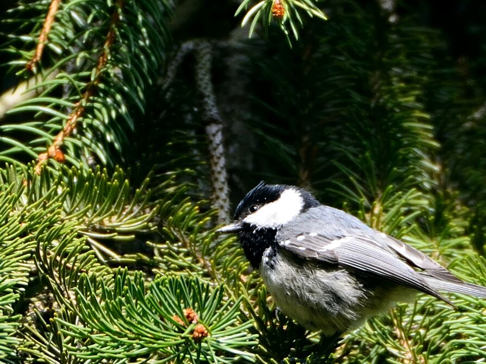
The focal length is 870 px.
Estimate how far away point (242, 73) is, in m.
0.362
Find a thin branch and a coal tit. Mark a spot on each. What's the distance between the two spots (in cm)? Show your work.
Thin branch: at (213, 130), depth ≈ 31.3 cm
Coal tit: at (332, 259), depth ≈ 29.9 cm
Difference across the image ≈ 6.2 cm
Depth difference = 31.3 - 29.9 = 1.4 cm
Straight-line distance = sqrt(difference across the image^2 + depth difference^2) = sqrt(6.2^2 + 1.4^2) = 6.4 cm
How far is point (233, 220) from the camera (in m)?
0.309
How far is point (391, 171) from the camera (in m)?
0.312
